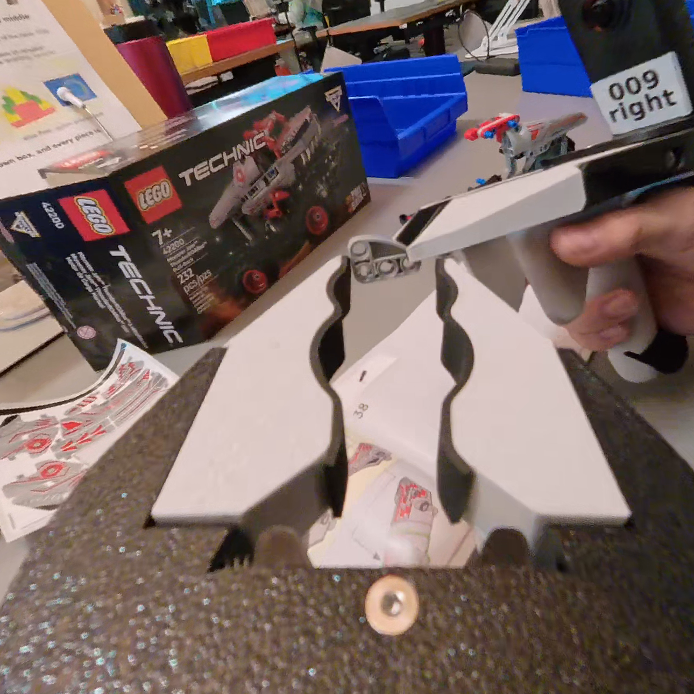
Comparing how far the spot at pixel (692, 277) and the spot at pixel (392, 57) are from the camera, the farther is the spot at pixel (392, 57).
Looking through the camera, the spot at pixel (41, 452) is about 30 cm away.
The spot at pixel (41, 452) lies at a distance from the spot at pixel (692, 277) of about 38 cm.
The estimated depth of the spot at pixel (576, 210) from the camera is 14 cm.
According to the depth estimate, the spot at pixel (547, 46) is 64 cm from the camera.
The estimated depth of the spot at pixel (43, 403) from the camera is 34 cm.
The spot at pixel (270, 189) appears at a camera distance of 38 cm.
